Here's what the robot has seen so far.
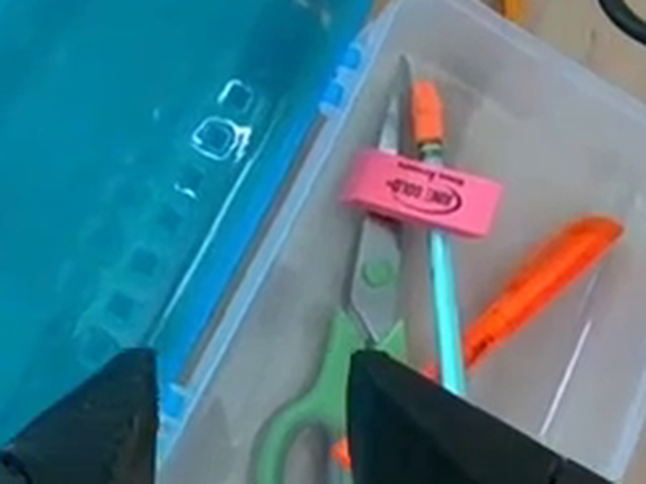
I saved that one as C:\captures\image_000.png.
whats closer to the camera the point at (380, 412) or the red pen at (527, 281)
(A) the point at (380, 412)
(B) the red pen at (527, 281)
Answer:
A
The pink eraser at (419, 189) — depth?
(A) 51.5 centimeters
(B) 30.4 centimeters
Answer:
B
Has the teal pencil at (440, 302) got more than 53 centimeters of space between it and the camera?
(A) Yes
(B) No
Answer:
B
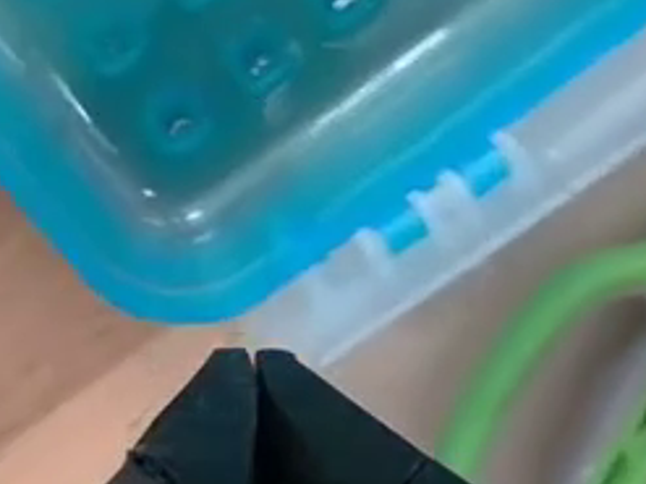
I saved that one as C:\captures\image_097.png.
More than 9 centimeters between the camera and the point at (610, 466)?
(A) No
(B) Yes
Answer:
B
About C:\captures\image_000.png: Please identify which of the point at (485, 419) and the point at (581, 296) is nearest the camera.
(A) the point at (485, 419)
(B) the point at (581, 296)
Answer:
A
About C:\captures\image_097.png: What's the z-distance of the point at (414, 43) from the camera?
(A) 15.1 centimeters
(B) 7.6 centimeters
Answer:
A
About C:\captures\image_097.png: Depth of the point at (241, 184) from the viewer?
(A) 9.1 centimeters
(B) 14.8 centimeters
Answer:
B
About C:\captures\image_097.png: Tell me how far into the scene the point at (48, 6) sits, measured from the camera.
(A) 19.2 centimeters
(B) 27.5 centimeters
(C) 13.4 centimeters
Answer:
C
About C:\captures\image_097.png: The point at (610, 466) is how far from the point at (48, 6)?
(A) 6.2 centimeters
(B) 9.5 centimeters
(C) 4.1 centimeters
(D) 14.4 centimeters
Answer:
D
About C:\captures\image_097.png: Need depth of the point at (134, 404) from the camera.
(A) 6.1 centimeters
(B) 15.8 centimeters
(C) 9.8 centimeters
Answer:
B
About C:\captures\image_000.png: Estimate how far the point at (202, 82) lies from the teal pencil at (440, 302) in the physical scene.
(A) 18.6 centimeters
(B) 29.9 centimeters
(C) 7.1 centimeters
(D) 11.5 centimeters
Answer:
D
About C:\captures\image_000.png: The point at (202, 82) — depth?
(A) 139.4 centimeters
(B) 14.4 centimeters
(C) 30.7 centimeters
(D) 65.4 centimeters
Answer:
C
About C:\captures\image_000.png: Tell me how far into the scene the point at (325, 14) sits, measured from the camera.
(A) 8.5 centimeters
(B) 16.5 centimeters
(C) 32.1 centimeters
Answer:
C
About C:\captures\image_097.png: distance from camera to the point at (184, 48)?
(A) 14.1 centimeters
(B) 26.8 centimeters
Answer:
A
